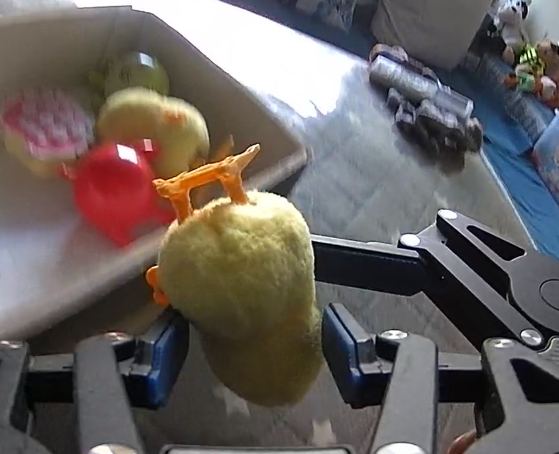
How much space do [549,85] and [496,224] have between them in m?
1.873

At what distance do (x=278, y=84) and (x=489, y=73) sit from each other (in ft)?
6.819

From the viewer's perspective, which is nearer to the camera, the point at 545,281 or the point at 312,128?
the point at 545,281

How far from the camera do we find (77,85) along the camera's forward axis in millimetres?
356

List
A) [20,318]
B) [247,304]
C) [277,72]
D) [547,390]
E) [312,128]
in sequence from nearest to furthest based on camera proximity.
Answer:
1. [547,390]
2. [247,304]
3. [20,318]
4. [312,128]
5. [277,72]

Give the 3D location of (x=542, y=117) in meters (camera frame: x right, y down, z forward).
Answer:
(1.192, -0.474, 1.952)

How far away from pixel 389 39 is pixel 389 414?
6.946ft

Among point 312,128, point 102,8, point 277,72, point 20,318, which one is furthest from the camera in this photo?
point 277,72

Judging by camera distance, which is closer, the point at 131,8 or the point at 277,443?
the point at 277,443

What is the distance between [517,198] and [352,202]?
4.472 feet

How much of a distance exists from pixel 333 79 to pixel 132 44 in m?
0.318

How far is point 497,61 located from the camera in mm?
2218

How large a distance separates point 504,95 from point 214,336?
236.4cm

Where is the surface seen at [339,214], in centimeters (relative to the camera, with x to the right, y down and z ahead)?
(5.2, -1.0, 42.5)

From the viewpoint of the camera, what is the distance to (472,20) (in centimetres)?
207.2

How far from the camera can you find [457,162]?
0.651 meters

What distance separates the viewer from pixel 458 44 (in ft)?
6.961

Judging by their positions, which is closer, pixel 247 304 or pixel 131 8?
pixel 247 304

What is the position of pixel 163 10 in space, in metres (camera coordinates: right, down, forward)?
(-0.133, -0.248, 0.516)

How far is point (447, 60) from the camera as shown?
2156 millimetres

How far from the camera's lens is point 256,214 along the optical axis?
0.456 feet

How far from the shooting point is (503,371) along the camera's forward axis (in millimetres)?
85

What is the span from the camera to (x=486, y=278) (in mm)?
182
